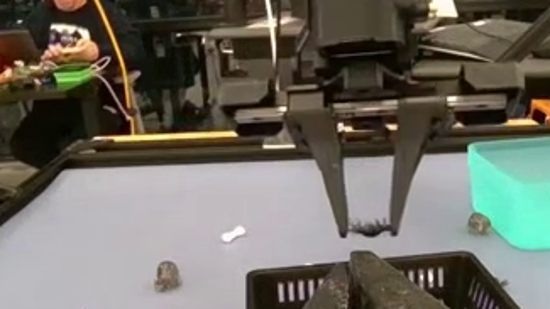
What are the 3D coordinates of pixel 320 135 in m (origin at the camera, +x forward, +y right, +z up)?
(0.331, 0.028, 0.011)

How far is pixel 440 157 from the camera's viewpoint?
71.6 centimetres

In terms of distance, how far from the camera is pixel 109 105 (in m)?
2.231

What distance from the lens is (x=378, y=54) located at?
32.5 cm

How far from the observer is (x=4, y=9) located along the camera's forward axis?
2.948 metres

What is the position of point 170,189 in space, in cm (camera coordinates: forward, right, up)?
(66.0, -12.6, -4.3)

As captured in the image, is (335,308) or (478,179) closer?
(335,308)

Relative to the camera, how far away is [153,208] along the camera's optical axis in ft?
1.992

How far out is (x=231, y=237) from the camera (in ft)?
1.709

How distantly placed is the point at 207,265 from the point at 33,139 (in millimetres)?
2070

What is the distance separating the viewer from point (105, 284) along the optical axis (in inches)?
17.70

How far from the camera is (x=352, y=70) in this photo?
329mm

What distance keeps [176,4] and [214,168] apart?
2.512m

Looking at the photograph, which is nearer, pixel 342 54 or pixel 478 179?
pixel 342 54

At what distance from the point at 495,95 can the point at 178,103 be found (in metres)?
2.803

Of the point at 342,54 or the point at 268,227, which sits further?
the point at 268,227

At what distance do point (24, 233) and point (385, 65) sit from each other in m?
0.416

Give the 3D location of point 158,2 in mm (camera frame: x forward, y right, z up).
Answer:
(3057, -639, 832)

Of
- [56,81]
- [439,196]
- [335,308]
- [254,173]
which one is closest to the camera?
[335,308]

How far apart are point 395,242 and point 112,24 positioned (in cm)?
213.3

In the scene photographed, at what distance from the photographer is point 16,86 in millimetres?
1929

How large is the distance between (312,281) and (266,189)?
0.916ft

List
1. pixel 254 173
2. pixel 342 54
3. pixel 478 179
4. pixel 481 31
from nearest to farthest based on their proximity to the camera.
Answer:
pixel 342 54 < pixel 478 179 < pixel 254 173 < pixel 481 31
